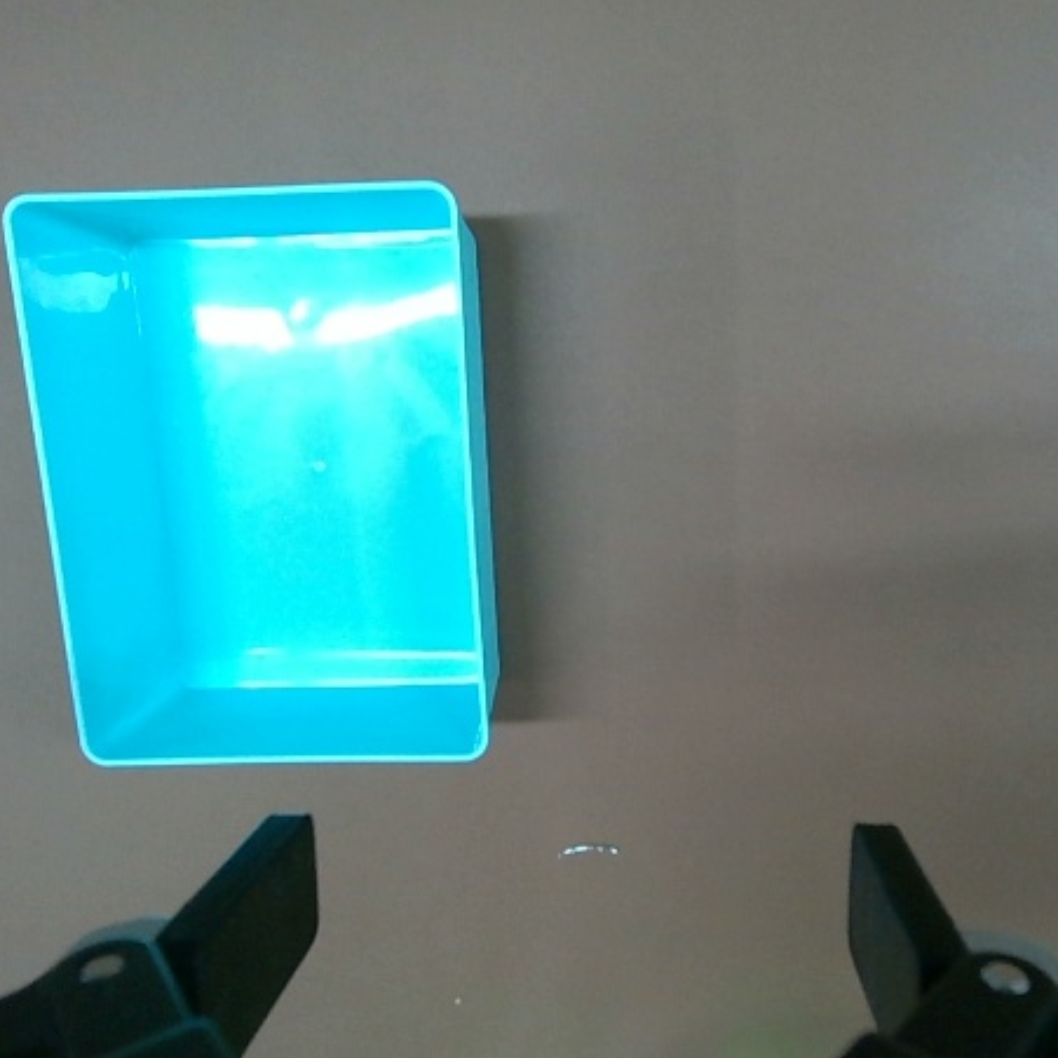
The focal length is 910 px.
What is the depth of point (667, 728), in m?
0.63
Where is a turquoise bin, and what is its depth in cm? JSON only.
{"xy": [99, 496], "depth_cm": 54.4}
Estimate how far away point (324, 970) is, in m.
0.67
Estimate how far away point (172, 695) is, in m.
0.61
